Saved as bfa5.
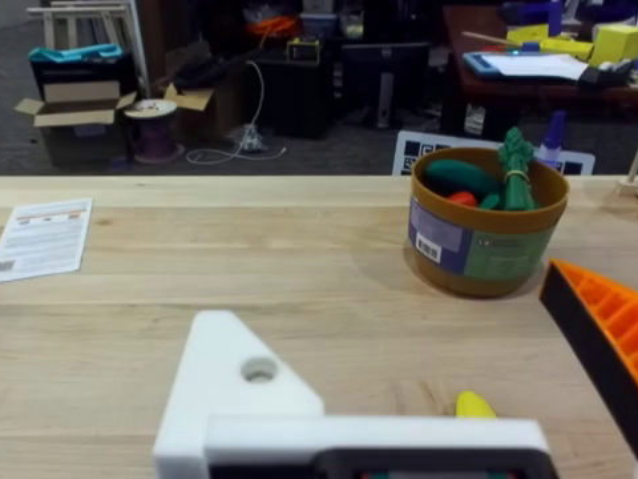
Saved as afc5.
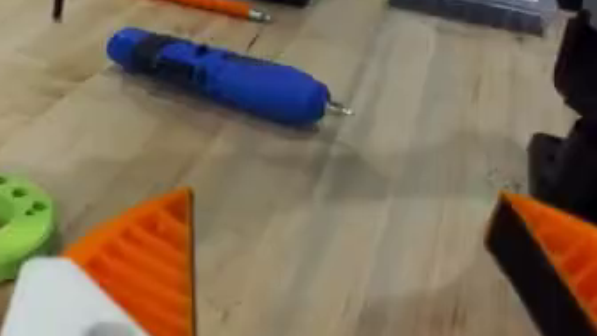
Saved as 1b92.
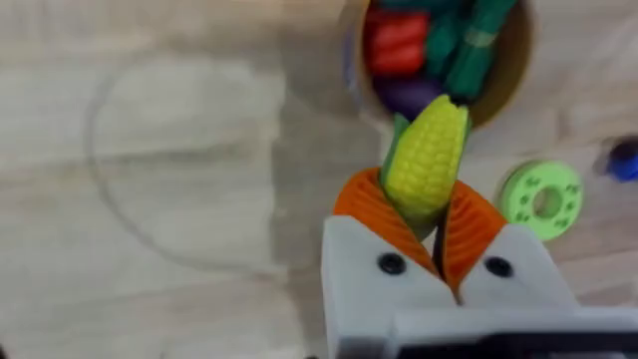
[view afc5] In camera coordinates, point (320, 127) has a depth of 0.568 meters.
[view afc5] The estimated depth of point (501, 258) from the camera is 0.195 meters.
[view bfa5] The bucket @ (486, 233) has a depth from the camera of 0.401 meters.
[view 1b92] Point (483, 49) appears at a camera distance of 0.295 meters.
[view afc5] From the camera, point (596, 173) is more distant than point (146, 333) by 0.329 meters.
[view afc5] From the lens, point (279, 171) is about 0.501 meters away.
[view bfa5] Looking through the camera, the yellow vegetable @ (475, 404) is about 0.314 meters away.
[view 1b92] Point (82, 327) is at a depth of 0.362 meters.
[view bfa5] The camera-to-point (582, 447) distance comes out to 0.323 meters.
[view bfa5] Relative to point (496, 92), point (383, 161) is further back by 1.576 meters.
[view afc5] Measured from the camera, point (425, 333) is 0.394 meters away.
